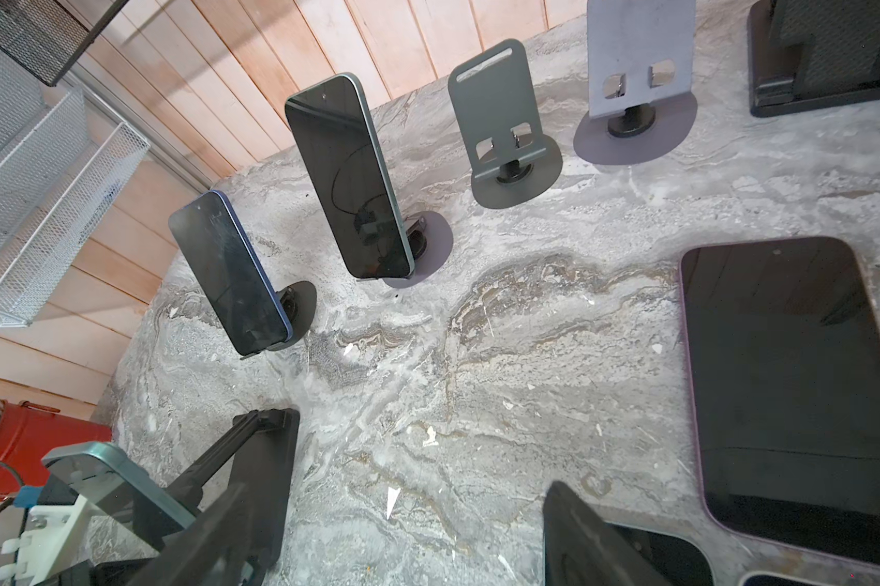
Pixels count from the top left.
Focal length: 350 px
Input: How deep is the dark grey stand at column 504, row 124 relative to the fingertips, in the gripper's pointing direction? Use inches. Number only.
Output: 9.6
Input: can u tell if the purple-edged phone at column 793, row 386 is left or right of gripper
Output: right
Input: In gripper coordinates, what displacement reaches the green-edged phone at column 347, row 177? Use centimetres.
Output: left by 4.3, up by 5.1, forward by 22.1
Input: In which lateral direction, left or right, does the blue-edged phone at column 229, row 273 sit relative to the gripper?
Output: left
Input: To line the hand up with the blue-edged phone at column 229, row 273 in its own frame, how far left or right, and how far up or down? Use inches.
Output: left by 6.6, down by 1.4
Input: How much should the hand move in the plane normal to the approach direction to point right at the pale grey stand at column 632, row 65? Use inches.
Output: right by 6.3, up by 4.7
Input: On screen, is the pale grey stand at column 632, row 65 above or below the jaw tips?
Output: above
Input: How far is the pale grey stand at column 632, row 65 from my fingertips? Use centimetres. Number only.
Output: 29.9
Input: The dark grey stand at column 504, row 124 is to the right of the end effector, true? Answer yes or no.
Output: yes
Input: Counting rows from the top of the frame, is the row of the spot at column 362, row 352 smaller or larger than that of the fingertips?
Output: smaller
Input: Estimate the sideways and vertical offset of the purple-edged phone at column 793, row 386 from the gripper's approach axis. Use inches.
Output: right by 7.7, down by 0.9
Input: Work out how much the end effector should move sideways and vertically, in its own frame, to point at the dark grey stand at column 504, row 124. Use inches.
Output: right by 3.2, up by 3.4
